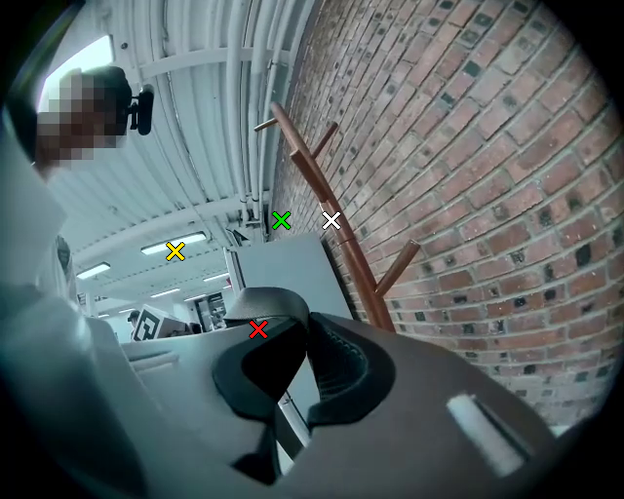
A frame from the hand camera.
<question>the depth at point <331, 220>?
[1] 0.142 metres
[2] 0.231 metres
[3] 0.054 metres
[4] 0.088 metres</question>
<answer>[2]</answer>
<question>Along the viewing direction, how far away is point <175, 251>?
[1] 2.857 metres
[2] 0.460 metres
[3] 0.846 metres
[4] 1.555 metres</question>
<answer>[1]</answer>
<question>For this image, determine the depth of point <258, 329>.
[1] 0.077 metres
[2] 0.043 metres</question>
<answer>[1]</answer>
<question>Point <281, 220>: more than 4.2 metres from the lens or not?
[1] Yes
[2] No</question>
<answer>[2]</answer>
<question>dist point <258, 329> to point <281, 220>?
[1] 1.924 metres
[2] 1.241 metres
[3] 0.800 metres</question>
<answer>[1]</answer>
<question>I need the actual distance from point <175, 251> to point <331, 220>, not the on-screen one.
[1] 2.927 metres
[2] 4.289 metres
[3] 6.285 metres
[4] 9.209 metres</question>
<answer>[2]</answer>
